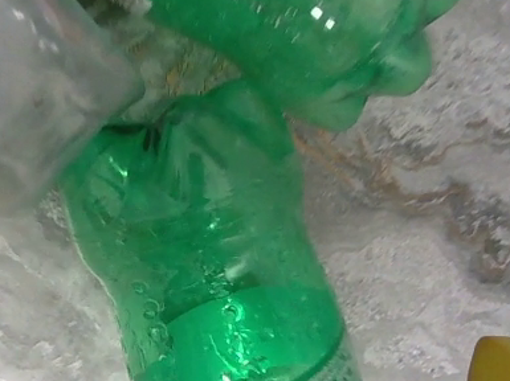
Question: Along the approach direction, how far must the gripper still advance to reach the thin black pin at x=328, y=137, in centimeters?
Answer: Thin black pin not found

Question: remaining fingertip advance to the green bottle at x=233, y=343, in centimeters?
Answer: 1.8 cm

